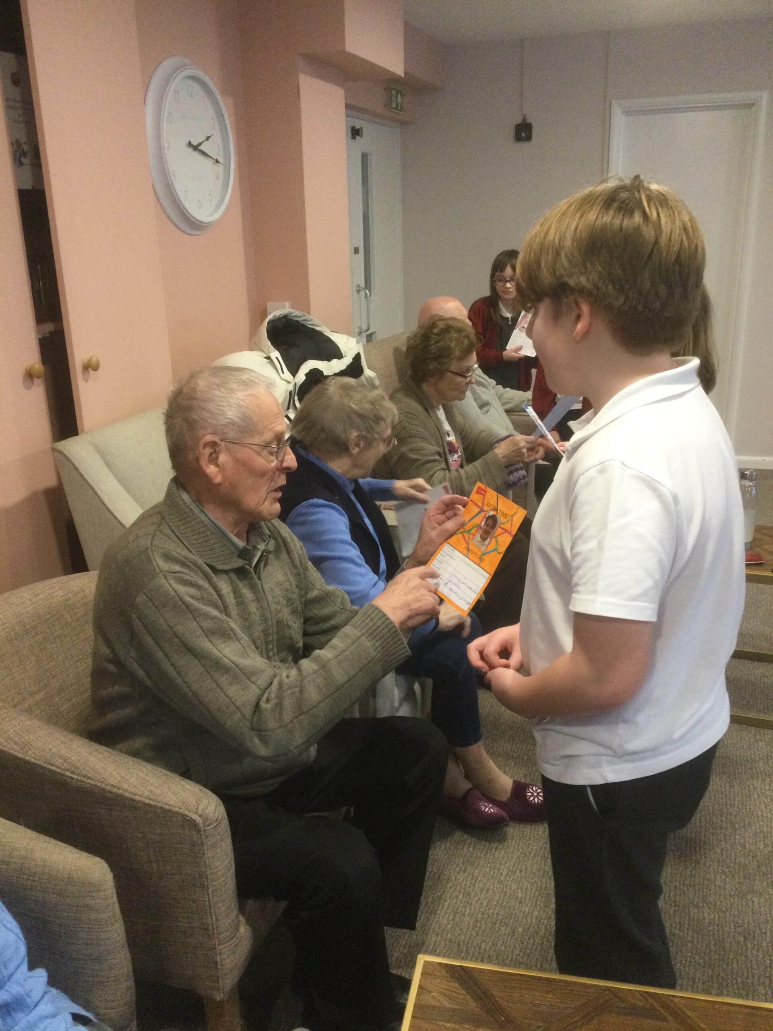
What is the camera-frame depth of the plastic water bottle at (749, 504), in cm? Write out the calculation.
Edge pixels: (748, 470), (747, 550)
Physical size across the line of sight ≈ 26.6 cm
Size in pixels = √((748 − 747)² + (550 − 470)²) = 80 px
Focal length ≈ 830 px
Depth = focal length × physical size ÷ size in pixels = 830 × 26.6 ÷ 80 = 276.0 cm
